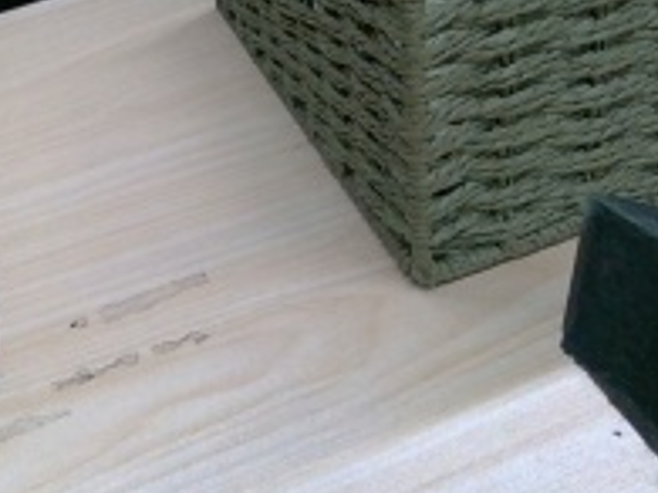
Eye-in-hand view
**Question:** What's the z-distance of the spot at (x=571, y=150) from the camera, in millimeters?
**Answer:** roughly 231 mm

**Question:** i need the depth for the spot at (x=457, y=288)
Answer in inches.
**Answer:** roughly 9.6 in

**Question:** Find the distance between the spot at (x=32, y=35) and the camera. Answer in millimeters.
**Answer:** roughly 424 mm

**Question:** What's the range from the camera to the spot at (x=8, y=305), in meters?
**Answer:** roughly 0.260 m

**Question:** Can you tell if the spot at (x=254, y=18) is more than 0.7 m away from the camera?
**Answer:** nope

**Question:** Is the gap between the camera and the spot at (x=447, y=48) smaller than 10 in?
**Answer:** yep

